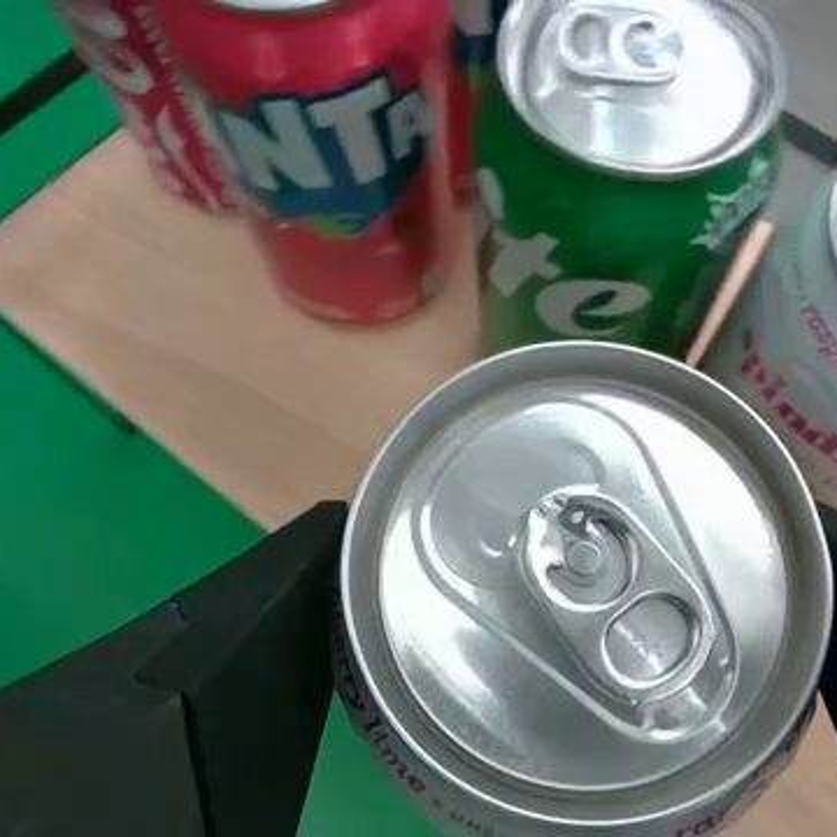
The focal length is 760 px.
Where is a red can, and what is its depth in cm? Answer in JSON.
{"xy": [319, 73], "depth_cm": 15.3}
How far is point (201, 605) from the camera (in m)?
0.073
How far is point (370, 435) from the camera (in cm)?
23.9
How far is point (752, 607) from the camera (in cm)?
8.7
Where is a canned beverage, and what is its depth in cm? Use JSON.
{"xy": [589, 584], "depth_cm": 8.7}
